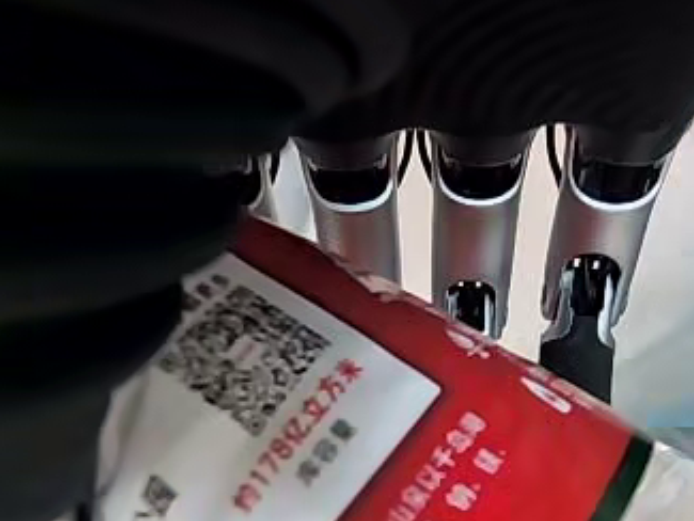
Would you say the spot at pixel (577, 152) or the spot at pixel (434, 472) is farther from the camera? the spot at pixel (577, 152)
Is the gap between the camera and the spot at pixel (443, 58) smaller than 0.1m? yes
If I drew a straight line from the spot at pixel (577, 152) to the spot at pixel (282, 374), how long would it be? 0.068m
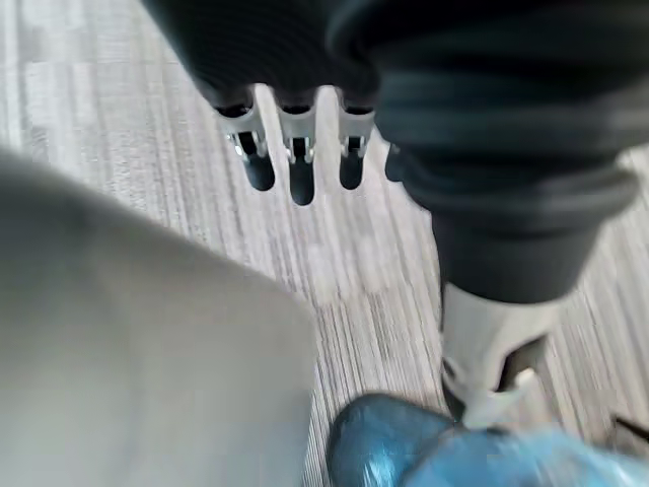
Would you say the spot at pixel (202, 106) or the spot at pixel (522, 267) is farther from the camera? the spot at pixel (202, 106)
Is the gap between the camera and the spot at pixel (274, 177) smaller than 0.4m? yes
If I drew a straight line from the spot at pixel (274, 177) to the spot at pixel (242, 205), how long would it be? 0.366m
